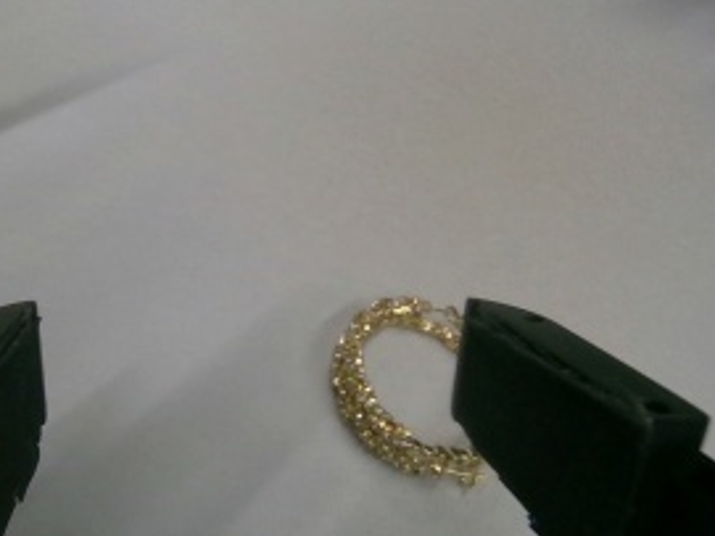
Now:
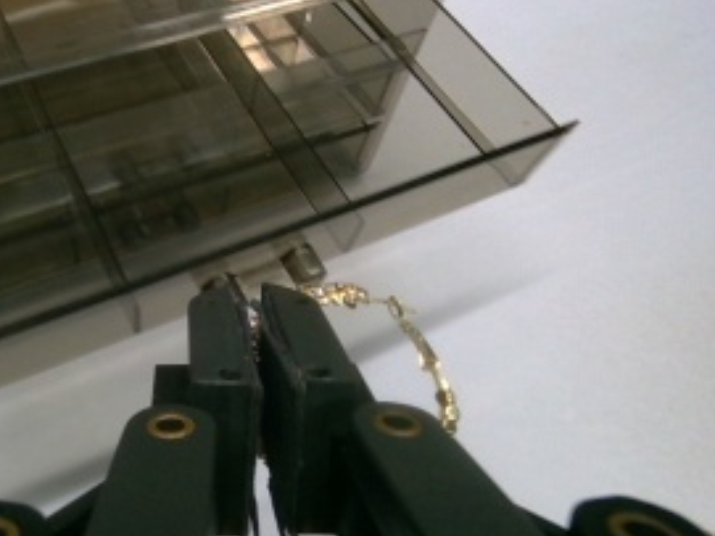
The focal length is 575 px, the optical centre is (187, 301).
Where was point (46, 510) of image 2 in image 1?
out of view
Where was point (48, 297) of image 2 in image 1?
out of view
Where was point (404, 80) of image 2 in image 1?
out of view
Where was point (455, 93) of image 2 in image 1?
out of view
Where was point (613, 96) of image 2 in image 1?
out of view
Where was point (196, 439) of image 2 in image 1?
on the gripper
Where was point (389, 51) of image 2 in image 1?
out of view
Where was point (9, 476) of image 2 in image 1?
out of view
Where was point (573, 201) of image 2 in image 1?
out of view
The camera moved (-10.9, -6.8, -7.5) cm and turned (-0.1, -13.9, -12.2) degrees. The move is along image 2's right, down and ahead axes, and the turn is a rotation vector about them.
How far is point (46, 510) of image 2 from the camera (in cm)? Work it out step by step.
Match in image 1: out of view, so can't triangulate
Depth by eye ~ 20.3 cm
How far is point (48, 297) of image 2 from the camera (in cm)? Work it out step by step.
Match in image 1: out of view, so can't triangulate
Depth by eye ~ 24.8 cm
